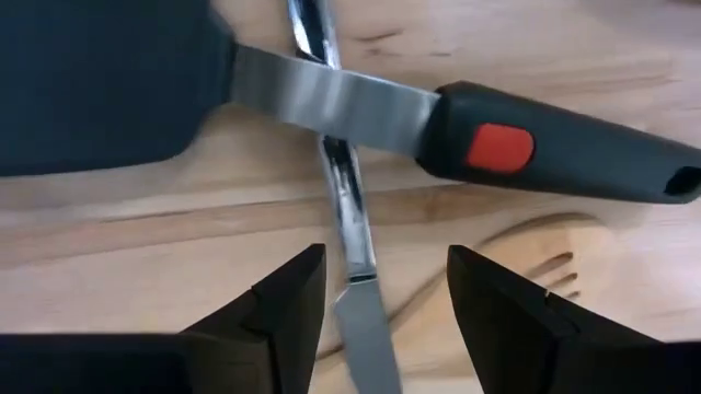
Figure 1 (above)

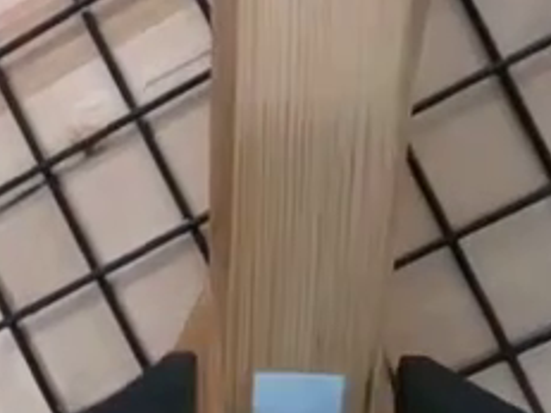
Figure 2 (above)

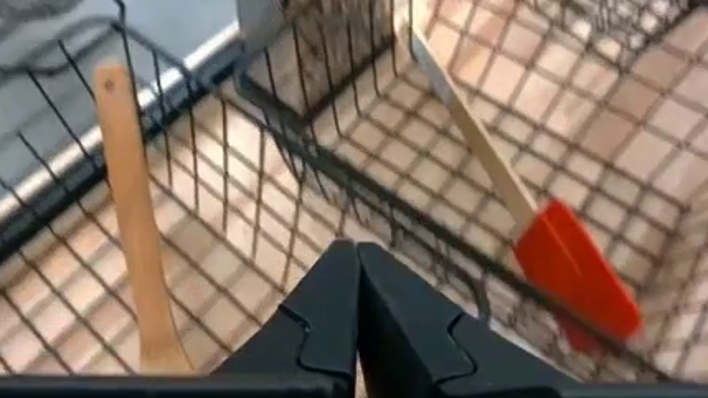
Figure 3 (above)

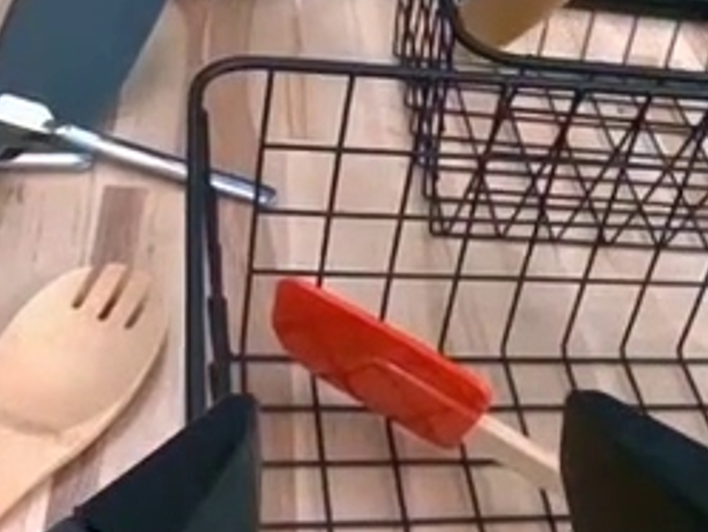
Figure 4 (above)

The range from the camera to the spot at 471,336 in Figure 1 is eighty-five millimetres.
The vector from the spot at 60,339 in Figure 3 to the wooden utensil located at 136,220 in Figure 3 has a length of one hundred twelve millimetres.
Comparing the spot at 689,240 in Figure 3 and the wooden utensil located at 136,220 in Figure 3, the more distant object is the spot at 689,240 in Figure 3.
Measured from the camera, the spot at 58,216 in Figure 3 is three hundred ninety-six millimetres away.
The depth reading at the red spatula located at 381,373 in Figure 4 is three hundred twenty-six millimetres.
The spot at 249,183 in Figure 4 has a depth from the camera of four hundred forty-six millimetres.
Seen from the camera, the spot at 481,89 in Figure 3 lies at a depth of four hundred ninety-five millimetres.
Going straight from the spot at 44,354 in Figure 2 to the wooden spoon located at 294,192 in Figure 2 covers one hundred twenty millimetres.
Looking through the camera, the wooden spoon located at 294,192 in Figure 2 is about eighty-eight millimetres away.
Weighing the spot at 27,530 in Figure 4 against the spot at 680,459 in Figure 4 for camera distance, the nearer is the spot at 680,459 in Figure 4.
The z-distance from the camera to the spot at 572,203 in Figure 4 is four hundred eighty-two millimetres.
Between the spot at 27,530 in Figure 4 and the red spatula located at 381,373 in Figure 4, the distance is one hundred thirty-three millimetres.
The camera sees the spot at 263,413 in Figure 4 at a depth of three hundred fifty-eight millimetres.
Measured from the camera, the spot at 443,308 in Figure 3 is seventy-eight millimetres away.
